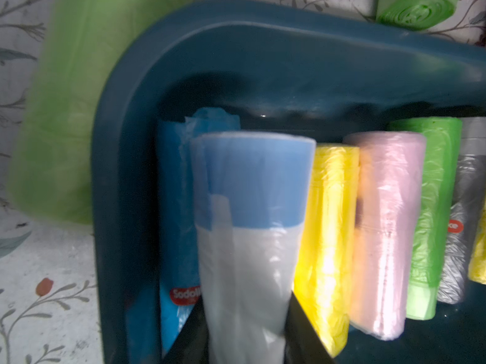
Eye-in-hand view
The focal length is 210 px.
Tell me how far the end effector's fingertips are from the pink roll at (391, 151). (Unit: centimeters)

11

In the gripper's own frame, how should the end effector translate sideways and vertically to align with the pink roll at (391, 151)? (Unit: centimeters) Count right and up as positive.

(9, 4)

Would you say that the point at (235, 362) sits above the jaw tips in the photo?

no

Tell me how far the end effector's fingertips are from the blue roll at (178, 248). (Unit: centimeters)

4

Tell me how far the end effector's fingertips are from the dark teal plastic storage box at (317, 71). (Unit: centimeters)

11

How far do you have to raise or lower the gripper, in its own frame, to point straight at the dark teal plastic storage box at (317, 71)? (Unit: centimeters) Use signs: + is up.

8

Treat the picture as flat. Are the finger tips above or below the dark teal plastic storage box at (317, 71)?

below

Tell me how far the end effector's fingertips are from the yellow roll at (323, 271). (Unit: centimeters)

6

